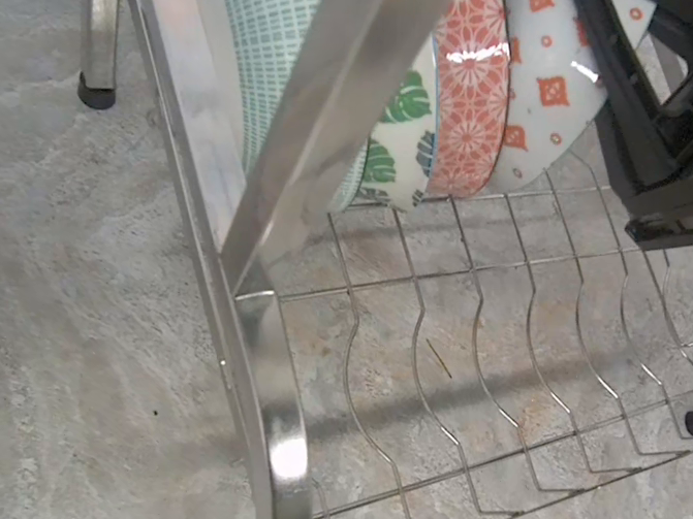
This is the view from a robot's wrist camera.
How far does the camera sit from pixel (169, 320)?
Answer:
33 centimeters.
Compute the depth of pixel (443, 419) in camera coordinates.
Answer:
35 centimeters.
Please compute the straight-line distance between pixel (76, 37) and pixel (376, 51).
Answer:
30 centimeters.
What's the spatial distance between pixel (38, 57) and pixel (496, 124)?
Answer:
22 centimeters.
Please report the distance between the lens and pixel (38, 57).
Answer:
36 centimeters.
